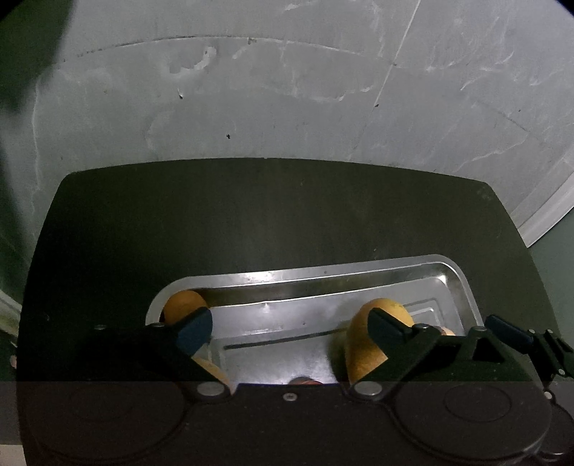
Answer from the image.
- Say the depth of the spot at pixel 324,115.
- 26.6 centimeters
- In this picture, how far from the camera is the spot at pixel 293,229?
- 25.0 centimeters
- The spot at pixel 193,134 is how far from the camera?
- 25.5 centimeters
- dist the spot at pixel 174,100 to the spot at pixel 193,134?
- 4.6 centimeters
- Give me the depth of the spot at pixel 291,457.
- 3.7 centimeters
